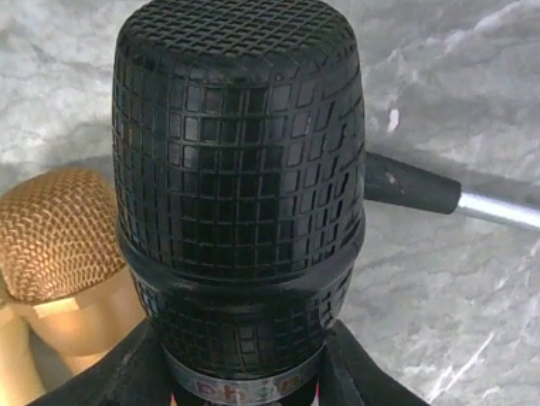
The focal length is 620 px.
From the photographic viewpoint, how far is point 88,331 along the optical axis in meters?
0.198

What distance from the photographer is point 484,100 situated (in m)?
0.213

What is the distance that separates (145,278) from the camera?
102 millimetres

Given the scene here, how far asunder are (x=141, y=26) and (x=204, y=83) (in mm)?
17

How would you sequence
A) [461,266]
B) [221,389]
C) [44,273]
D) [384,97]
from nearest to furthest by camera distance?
[221,389] < [44,273] < [384,97] < [461,266]

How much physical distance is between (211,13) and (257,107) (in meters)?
0.021

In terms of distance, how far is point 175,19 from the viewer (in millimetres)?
94

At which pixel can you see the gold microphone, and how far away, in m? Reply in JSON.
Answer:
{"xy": [58, 234], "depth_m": 0.183}

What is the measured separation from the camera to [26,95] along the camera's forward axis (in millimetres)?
212

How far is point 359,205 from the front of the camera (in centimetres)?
10.4

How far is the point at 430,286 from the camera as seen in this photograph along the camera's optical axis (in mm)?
239

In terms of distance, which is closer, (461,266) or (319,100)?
(319,100)

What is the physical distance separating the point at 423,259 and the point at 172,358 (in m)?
0.141

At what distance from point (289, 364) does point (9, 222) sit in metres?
0.111

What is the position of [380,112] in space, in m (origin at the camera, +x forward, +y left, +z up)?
(0.214, -0.038, 0.031)

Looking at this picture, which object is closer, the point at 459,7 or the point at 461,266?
the point at 459,7

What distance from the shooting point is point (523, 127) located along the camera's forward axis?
0.216 m

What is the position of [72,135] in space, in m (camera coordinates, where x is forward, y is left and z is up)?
(0.217, 0.069, 0.023)
